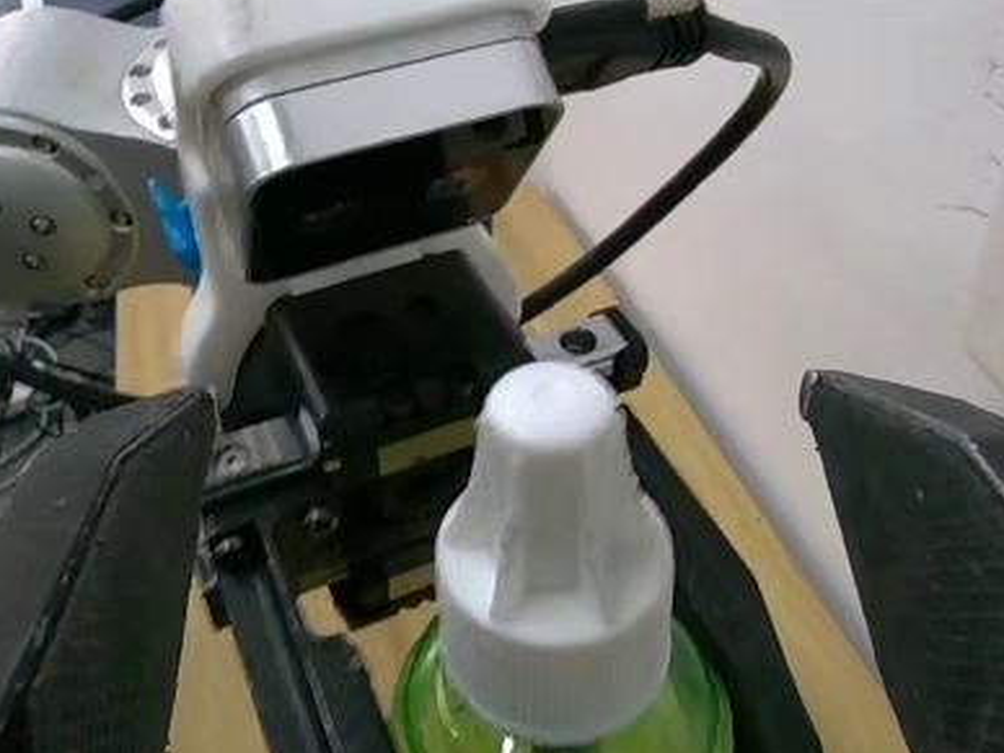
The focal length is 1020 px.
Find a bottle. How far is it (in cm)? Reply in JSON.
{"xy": [560, 718], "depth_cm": 11.2}
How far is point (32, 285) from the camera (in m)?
0.242
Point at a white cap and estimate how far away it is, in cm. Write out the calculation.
Position in the image: (552, 544)
Endpoints: (438, 553), (671, 553)
Size in the image = 671 - 438 = 233 px
Physical size: about 2.5 cm
Distance from the camera = focal length * physical size / size in the image = 1020 * 2.5 / 233 = 10.9 cm
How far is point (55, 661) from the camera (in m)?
0.063
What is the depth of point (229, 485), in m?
0.150
